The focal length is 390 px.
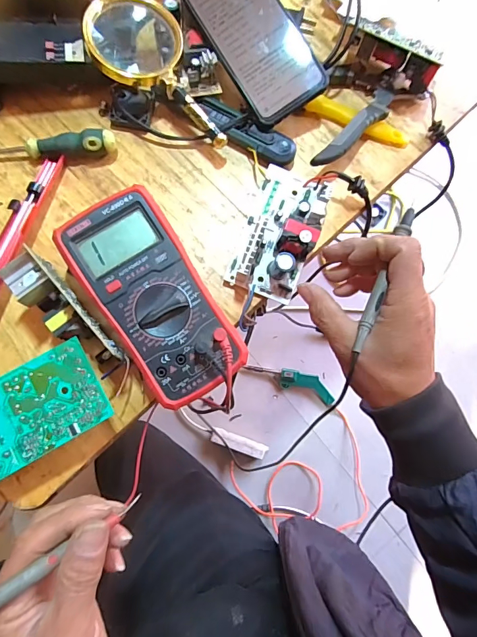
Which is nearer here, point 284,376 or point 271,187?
point 271,187

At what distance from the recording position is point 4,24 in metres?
0.396

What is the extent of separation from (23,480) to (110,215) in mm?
240

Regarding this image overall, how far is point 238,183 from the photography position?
1.304 ft

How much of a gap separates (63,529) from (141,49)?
0.476m

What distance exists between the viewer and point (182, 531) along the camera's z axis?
511mm

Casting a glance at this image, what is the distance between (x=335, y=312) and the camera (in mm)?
308

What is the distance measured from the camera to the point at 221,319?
0.335 m

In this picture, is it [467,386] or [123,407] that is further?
[467,386]

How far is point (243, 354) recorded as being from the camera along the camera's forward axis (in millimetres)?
333

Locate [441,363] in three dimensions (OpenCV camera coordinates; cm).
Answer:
(46.1, 10.3, 89.6)

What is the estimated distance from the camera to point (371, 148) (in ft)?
1.346

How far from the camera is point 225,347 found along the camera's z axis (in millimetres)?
311

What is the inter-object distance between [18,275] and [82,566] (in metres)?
0.221

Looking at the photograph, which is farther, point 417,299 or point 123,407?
point 123,407

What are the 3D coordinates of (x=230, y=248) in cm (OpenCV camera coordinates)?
(-0.8, -6.9, 38.7)

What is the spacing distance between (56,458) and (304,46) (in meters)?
0.442

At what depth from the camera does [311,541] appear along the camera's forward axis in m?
0.483

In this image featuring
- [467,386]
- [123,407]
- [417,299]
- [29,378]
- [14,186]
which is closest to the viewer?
[417,299]

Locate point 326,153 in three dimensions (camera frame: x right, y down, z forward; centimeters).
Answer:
(8.3, -15.6, 37.3)

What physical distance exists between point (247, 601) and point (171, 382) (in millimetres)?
265

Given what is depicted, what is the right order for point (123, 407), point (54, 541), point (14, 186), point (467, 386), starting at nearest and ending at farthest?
1. point (54, 541)
2. point (123, 407)
3. point (14, 186)
4. point (467, 386)

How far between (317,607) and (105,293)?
1.047 feet
